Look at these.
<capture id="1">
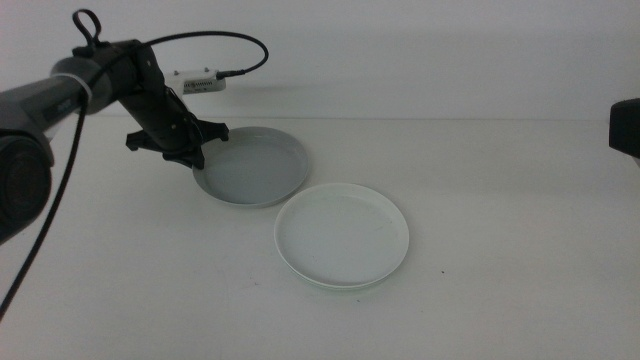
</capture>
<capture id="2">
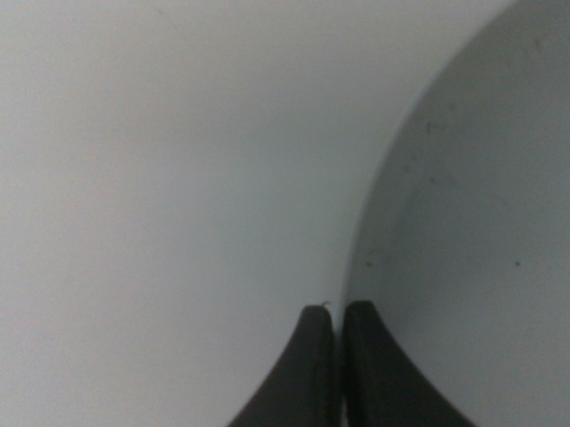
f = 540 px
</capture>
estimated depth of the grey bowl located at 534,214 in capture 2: 5.5in.
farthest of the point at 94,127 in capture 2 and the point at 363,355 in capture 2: The point at 94,127 in capture 2.
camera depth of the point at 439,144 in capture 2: 5.4in.
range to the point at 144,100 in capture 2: 5.5in.
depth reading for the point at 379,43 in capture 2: 5.5in.
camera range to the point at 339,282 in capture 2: 5.6in.
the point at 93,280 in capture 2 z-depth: 5.5in.
